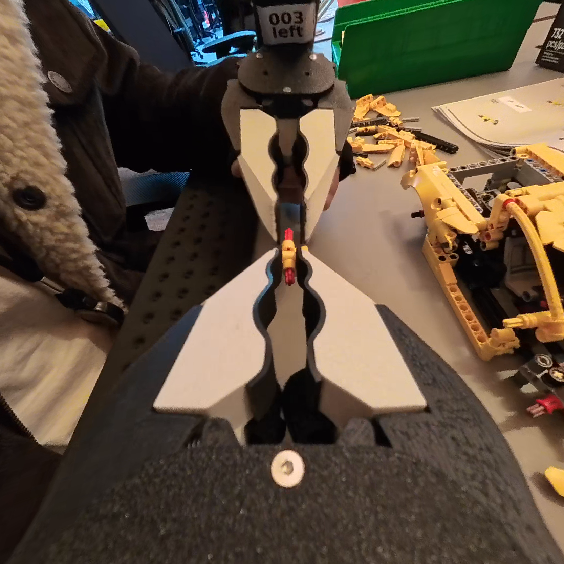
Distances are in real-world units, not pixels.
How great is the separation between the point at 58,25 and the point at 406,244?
1.091 ft

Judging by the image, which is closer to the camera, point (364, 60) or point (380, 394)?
point (380, 394)

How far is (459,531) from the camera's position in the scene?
0.041 metres

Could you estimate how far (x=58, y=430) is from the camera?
199 millimetres

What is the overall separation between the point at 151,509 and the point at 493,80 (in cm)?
63.6

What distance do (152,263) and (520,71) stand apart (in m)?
0.620

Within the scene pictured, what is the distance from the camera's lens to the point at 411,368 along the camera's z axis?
71mm

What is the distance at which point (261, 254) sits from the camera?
270mm

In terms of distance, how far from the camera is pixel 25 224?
0.165 metres

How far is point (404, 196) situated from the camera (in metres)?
0.284

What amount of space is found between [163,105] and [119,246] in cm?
17.4

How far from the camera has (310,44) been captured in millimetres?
208

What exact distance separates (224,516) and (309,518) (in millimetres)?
14

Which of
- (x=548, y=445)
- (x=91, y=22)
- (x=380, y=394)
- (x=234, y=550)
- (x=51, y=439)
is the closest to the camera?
(x=234, y=550)

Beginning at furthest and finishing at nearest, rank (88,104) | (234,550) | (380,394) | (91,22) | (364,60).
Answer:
(364,60) → (91,22) → (88,104) → (380,394) → (234,550)

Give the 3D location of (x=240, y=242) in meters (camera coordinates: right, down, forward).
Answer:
(-0.039, -0.039, 0.264)

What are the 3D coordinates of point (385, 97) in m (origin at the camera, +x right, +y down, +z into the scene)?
(0.180, -0.320, 0.464)

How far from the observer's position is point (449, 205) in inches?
7.63

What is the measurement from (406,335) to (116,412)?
79mm

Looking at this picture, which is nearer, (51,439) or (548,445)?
(548,445)

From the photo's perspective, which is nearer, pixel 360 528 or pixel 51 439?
pixel 360 528

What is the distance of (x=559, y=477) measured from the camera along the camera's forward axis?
4.73 inches

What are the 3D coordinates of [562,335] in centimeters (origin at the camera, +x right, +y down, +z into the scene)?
(13.3, 2.5, 12.4)
